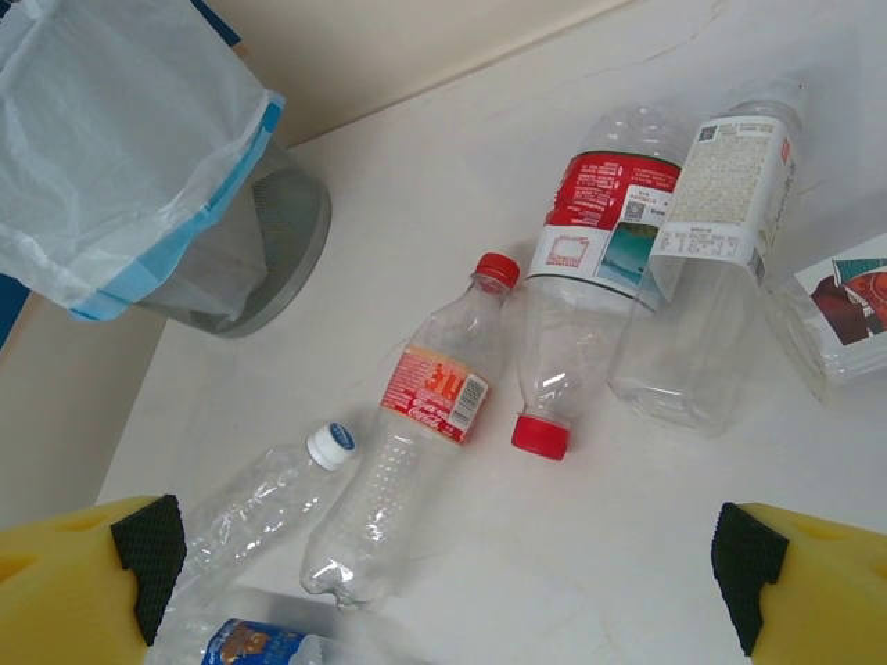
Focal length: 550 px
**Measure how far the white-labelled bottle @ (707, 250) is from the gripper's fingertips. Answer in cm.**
21 cm

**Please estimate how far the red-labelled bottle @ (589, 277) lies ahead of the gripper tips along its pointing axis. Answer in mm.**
222 mm

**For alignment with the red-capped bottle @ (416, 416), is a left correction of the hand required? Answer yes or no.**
Yes

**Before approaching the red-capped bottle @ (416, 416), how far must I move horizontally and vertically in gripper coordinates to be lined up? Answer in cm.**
Left by 2 cm, then down by 12 cm

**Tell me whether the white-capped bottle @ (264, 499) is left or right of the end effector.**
Left

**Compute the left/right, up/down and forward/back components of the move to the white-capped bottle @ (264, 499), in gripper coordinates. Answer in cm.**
Left by 13 cm, then down by 22 cm, then forward by 23 cm

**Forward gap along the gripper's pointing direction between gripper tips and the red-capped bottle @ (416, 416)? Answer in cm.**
20 cm

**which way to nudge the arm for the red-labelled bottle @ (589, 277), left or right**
Right

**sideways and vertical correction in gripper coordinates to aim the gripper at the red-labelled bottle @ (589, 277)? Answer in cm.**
Right by 8 cm, then down by 4 cm

